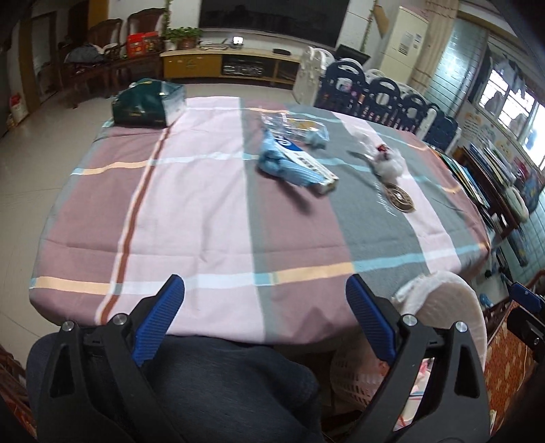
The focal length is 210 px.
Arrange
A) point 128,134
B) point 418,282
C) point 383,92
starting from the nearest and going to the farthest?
point 418,282 < point 128,134 < point 383,92

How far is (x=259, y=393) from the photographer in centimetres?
10.8

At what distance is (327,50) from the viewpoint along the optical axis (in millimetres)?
1912

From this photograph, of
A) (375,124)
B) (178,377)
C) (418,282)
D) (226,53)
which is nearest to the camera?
(178,377)

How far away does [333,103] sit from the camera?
1392 mm

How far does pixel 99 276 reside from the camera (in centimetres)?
17.3

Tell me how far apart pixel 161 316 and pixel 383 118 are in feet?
6.530

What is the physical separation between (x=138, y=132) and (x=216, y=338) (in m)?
0.396

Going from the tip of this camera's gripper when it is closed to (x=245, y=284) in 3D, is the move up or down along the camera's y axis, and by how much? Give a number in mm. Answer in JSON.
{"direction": "down", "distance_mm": 31}

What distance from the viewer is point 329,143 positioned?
416 millimetres

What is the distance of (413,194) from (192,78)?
7.913 ft

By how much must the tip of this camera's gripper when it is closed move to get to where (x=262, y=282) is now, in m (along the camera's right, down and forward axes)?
(-0.002, 0.030, 0.077)

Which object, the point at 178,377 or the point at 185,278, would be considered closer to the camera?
the point at 178,377

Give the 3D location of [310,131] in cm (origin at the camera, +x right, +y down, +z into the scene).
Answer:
(9.0, -16.8, 37.2)

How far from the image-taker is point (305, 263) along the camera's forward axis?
23.1 cm

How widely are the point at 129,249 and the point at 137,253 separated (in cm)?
1.3

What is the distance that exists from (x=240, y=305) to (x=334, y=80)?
1.613m

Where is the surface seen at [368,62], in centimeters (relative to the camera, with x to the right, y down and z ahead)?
(142.3, -212.1, 197.6)

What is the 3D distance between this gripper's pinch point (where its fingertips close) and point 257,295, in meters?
0.078

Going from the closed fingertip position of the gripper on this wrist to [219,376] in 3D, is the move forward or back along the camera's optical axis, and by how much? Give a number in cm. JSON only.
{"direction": "back", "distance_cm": 2.7}

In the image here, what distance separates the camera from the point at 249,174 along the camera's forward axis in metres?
0.308

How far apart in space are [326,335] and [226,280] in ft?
0.401

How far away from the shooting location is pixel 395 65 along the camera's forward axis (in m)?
1.670

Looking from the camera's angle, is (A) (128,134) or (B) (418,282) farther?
(A) (128,134)

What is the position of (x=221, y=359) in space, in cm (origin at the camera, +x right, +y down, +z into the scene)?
(-2.9, 9.7, 11.8)

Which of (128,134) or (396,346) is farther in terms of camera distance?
(128,134)

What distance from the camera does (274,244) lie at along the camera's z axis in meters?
0.240
